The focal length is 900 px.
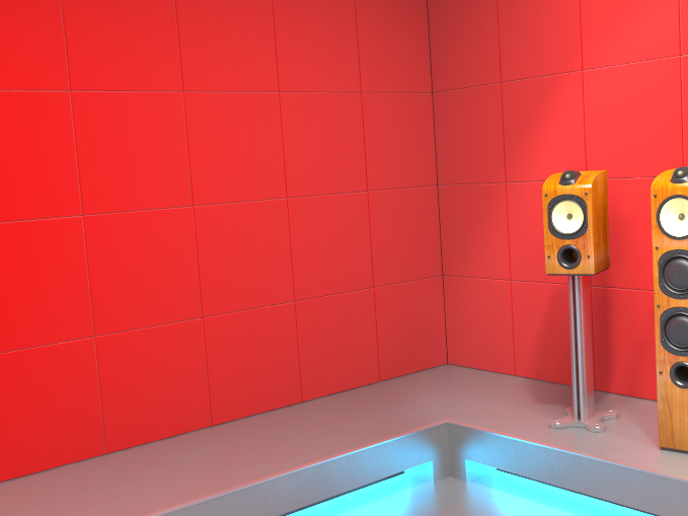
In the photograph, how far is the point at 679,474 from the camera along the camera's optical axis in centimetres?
305

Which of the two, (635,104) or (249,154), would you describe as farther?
(249,154)

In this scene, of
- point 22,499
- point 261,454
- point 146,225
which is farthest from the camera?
point 146,225

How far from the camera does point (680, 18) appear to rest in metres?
3.66

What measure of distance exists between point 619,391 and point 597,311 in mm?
383

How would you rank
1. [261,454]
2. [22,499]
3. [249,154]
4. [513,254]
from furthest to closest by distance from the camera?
[513,254] → [249,154] → [261,454] → [22,499]

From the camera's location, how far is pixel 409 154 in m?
4.78

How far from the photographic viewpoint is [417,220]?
4834 mm

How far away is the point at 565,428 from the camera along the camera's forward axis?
367 centimetres

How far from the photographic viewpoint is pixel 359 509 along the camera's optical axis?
11.9ft

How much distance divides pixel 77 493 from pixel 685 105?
2.85 metres

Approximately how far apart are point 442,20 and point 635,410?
2242 millimetres

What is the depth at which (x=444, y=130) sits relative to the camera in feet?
15.8

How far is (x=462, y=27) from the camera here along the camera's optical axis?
463cm

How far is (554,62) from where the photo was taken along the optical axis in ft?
13.8

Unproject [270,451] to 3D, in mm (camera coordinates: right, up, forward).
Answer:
(-300, -787, 3667)

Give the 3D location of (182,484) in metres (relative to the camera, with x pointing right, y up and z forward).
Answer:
(-0.60, -0.84, 3.36)

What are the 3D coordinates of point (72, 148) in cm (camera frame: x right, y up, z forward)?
(-109, 44, 367)

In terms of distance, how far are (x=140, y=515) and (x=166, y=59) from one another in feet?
6.28

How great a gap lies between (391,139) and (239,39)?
39.3 inches

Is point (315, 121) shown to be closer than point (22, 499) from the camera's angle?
No

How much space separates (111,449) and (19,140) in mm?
1317
